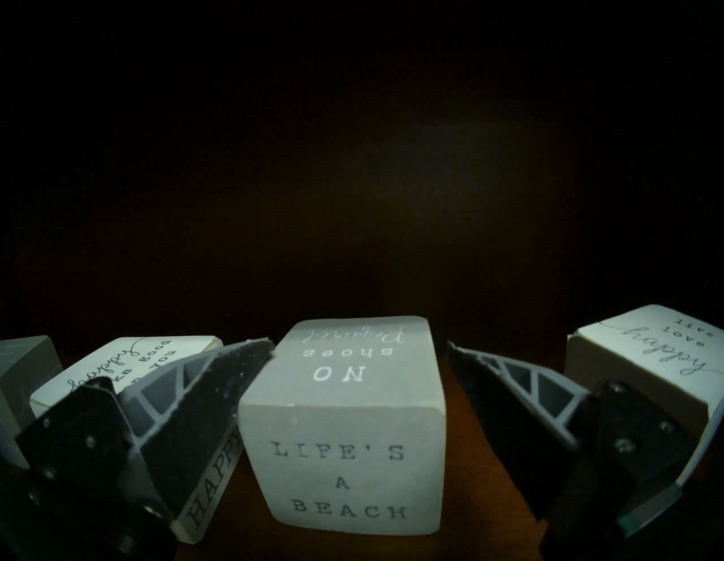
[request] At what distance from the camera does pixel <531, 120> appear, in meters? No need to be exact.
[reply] ~0.24 m
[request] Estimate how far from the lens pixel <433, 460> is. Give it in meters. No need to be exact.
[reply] ~0.08 m
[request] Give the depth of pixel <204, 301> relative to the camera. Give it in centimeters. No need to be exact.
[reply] ~30 cm
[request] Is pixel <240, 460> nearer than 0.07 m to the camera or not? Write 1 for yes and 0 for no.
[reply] 0
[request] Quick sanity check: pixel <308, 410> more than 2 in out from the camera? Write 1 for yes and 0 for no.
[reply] 1
